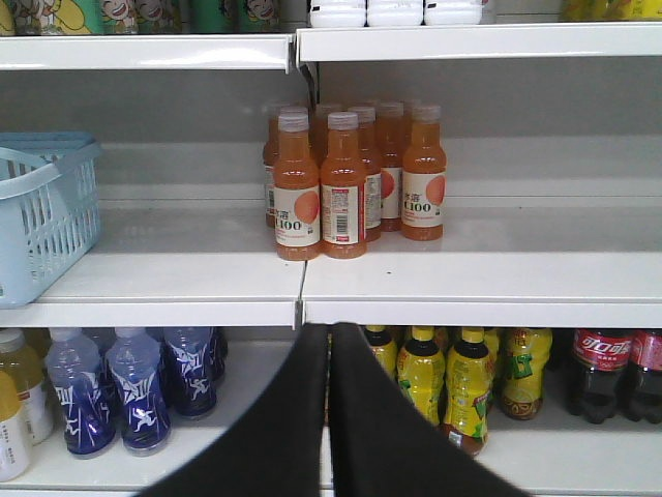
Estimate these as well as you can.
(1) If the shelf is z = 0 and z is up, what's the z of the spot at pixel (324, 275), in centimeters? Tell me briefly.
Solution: Its height is 0.0 centimetres.
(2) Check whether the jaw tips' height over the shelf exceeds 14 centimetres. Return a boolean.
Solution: true
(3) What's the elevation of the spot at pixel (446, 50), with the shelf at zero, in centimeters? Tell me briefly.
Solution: It's 28.0 centimetres up.
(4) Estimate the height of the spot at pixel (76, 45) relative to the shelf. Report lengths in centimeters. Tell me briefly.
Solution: It's 29.0 centimetres up.
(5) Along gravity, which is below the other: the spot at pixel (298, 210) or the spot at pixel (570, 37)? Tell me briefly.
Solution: The spot at pixel (298, 210) is lower.
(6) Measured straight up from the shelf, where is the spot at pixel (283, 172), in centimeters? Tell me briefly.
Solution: Its height is 12.4 centimetres.
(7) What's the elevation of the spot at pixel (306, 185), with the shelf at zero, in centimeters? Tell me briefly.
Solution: It's 10.9 centimetres up.
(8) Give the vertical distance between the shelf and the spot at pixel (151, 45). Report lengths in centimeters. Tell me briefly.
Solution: Its height is 28.9 centimetres.
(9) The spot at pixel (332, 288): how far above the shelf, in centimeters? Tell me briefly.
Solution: Its height is 0.0 centimetres.
